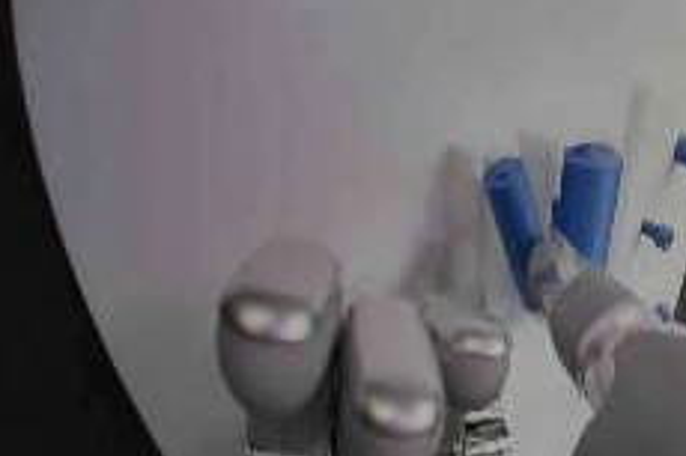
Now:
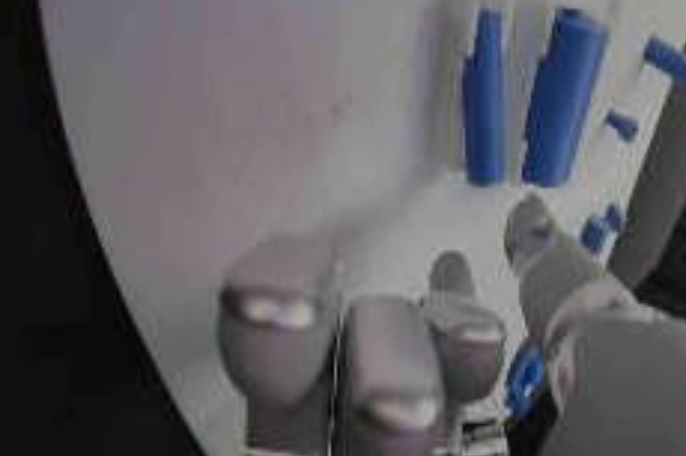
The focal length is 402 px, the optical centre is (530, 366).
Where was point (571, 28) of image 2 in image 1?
[582, 167]
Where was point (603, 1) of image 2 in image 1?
[621, 123]
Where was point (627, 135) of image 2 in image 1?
[665, 243]
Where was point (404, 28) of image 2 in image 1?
[411, 202]
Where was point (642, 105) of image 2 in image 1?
[678, 210]
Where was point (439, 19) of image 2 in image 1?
[447, 185]
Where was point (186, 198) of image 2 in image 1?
[221, 386]
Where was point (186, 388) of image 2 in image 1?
out of view
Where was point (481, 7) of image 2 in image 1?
[489, 163]
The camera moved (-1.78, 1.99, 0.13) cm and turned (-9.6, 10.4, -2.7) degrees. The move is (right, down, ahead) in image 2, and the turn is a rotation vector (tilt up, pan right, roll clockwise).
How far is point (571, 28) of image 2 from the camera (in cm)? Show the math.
In image 1: (582, 167)
Lens distortion: too large to triangulate
Estimated depth ≈ 12.9 cm
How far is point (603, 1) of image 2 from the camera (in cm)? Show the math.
In image 1: (621, 123)
Lens distortion: too large to triangulate
Estimated depth ≈ 17.0 cm
